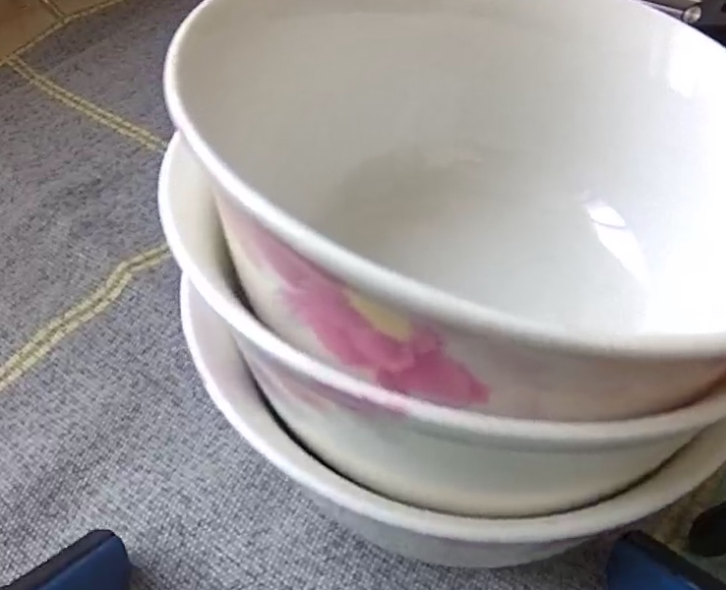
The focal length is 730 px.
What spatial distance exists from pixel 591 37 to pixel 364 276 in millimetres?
100

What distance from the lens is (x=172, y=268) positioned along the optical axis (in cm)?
20.8

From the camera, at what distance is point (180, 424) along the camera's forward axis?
0.571 feet

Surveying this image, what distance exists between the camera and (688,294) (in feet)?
0.413

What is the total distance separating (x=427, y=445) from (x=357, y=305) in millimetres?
23

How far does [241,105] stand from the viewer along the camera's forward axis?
125 millimetres

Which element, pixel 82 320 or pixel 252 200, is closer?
pixel 252 200

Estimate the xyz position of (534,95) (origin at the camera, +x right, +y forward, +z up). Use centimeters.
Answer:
(3.6, 15.0, 4.3)

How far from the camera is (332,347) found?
8.6 centimetres

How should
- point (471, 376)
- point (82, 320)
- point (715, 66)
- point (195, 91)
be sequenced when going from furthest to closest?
point (82, 320) > point (715, 66) > point (195, 91) > point (471, 376)

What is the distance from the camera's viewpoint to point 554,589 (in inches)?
5.64

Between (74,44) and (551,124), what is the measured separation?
0.248m

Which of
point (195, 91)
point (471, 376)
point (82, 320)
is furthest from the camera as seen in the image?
point (82, 320)

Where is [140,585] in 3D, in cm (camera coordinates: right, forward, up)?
(-4.9, 14.6, -6.2)

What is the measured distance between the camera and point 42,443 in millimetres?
168

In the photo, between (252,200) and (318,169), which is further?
(318,169)

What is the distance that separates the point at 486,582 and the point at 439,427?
8.1 cm

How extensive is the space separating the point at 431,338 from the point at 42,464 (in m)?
0.127

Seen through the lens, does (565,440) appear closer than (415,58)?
Yes

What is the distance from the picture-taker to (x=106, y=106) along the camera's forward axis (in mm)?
271

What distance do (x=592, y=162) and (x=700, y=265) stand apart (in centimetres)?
3.4

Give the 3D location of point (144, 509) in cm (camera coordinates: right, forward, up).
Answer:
(-5.0, 15.7, -4.8)

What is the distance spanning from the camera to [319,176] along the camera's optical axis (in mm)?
143
